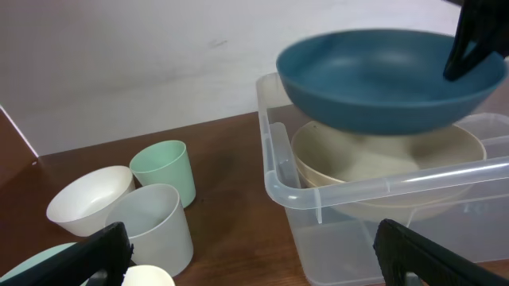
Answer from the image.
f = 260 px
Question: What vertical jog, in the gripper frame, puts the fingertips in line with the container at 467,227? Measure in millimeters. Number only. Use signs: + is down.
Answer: 73

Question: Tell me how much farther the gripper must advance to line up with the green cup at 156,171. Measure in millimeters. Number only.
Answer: 197

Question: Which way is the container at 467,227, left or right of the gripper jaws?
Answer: right

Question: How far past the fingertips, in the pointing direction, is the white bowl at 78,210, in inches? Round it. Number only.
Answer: 9

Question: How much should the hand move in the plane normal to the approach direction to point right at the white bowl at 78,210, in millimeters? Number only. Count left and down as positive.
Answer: (273, 193)

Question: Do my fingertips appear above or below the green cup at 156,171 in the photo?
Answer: below

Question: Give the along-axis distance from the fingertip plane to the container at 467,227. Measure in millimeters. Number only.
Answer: 78

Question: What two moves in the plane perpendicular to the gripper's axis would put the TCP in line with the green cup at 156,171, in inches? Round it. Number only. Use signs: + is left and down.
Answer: (5, 4)

